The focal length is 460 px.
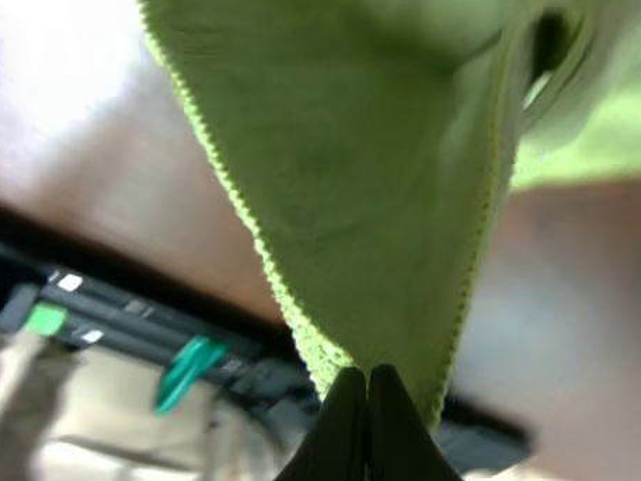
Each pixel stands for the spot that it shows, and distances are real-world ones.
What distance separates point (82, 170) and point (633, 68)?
26.7cm

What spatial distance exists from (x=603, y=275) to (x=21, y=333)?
1.229ft

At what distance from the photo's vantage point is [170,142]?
22.4cm

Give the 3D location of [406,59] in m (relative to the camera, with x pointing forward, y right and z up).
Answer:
(0.191, 0.037, 0.077)

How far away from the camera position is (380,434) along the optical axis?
0.211 ft

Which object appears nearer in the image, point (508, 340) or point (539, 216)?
point (539, 216)

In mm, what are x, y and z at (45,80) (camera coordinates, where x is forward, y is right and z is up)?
(207, -119, 70)

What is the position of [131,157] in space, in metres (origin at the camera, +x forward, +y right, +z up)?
(0.232, -0.093, 0.041)

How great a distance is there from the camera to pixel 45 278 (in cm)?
25.8

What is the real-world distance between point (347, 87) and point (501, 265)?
0.516ft

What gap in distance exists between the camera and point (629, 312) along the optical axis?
30.6cm

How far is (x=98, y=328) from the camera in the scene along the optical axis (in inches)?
11.24

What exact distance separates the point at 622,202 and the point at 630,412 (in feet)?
0.855

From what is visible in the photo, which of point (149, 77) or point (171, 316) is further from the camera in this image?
point (171, 316)

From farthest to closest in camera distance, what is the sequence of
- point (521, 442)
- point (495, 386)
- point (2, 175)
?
point (521, 442), point (495, 386), point (2, 175)

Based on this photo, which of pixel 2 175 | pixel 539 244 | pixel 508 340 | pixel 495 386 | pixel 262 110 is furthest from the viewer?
pixel 495 386

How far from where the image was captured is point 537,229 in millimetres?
259

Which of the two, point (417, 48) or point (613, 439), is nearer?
point (417, 48)

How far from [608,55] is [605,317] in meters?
0.202

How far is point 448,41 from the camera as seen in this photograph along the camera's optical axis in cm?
18.5

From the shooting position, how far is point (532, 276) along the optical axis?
28.4 centimetres

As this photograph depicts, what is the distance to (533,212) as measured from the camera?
0.252m

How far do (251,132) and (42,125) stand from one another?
4.52 inches
